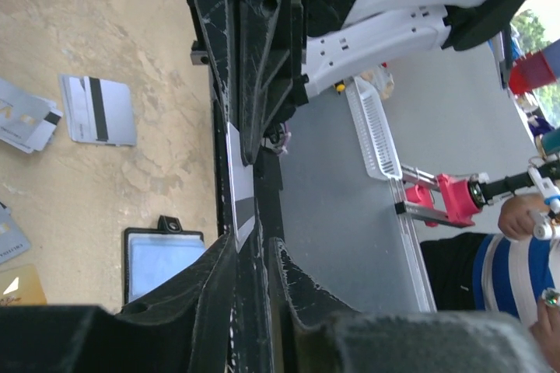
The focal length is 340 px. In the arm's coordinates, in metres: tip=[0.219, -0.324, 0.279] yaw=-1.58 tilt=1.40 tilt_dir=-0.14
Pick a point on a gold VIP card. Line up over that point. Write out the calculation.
Gold VIP card: at (11, 287)
Spot straight below the gripper: (95, 315)
Gap right in the picture ~ -0.076 m
Gap up in the picture ~ 0.015 m
Picture right, in the arm's axes = (cos(yaw), sin(yaw)) = (cos(-1.58), sin(-1.58)) = (-0.009, -1.000)
Picture up, in the arm's axes = (-sin(yaw), cos(yaw)) = (1.000, -0.009)
Move = gap right * picture right + gap up * picture up = -0.076 * (-0.009, -1.000) + 0.015 * (1.000, -0.009) = (0.016, 0.076) m
New position = tip + move = (0.219, -0.324) + (0.016, 0.076) = (0.235, -0.248) m
Distance to move = sqrt(0.016**2 + 0.076**2) = 0.078 m
Lined up already (within 0.02 m)? 0.078 >= 0.02, so no
